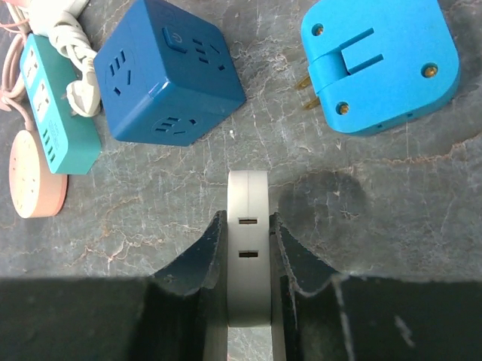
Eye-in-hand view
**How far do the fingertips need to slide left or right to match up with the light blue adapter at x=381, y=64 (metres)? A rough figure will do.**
0.05 metres to the right

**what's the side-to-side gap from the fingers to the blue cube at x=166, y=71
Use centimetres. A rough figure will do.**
4 centimetres to the left

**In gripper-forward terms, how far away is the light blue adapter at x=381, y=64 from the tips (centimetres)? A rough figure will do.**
4 centimetres

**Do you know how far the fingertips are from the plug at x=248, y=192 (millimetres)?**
24 millimetres

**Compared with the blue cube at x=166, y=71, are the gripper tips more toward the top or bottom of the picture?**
bottom

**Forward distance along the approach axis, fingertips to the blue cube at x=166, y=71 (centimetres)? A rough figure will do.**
6 centimetres

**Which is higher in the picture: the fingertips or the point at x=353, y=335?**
the fingertips

